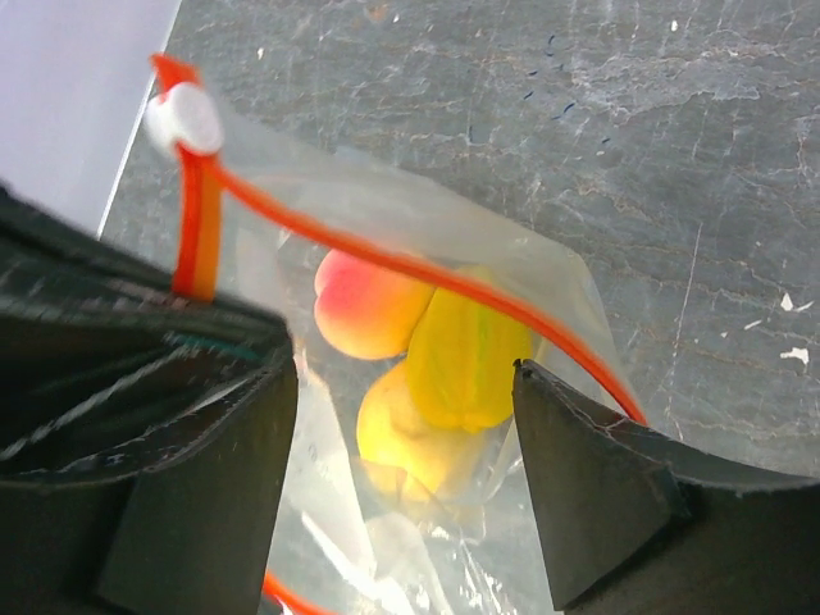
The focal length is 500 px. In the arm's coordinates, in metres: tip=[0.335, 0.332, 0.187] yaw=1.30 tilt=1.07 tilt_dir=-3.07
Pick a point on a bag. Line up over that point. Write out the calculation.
Bag: pixel (414, 295)
Spot straight below the gripper: (552, 359)
Offset right in the image ≈ -0.058 m
Offset up in the image ≈ 0.035 m
Image right, in the arm's axes = (cos(yaw), sin(yaw)) = (cos(1.30), sin(1.30)) = (0.267, 0.964)
Image up, in the arm's axes = (-sin(yaw), cos(yaw)) = (-0.964, 0.267)
Move = offset right × image right + offset up × image up = -0.058 × (0.267, 0.964) + 0.035 × (-0.964, 0.267) = (-0.049, -0.047) m
Target = tip + move = (0.335, 0.332) + (-0.049, -0.047) = (0.286, 0.285) m
Distance to move = √((-0.049)² + (-0.047)²) = 0.068 m
Lined up to begin with (within 0.02 m)? 0.068 ≥ 0.02, so no
